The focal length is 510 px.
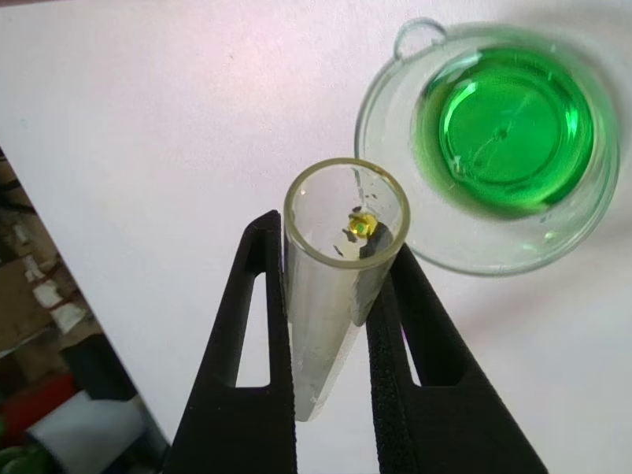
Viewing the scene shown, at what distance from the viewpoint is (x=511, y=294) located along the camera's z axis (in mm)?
240

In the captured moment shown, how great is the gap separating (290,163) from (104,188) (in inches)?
7.51

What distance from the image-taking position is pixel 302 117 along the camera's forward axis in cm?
26.3

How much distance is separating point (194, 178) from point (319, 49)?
0.128 m

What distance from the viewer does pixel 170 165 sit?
1.103 feet

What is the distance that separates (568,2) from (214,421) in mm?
184

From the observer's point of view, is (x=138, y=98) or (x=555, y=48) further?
(x=138, y=98)

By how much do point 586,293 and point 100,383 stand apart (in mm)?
2382

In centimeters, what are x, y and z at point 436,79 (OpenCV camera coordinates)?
(4.9, -6.4, 21.3)

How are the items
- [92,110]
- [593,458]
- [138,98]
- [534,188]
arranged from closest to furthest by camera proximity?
[534,188] < [593,458] < [138,98] < [92,110]

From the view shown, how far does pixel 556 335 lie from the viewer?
236 mm

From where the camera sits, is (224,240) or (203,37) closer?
(203,37)

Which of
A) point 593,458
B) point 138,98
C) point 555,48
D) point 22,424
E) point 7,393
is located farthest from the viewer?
point 7,393

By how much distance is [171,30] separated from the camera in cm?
28.7

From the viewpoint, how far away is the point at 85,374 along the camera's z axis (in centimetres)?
224.1

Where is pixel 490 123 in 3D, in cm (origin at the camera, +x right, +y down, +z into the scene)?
(7.0, -4.6, 21.1)

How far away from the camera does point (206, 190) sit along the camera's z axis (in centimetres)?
32.6

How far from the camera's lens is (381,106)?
20.1 centimetres

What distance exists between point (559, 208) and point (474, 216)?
0.106ft

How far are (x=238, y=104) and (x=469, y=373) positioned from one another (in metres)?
0.231

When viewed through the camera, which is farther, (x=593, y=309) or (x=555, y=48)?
(x=593, y=309)

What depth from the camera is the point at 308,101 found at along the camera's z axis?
257 mm

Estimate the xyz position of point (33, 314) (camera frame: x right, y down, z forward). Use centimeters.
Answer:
(-134.6, 36.8, 230.9)
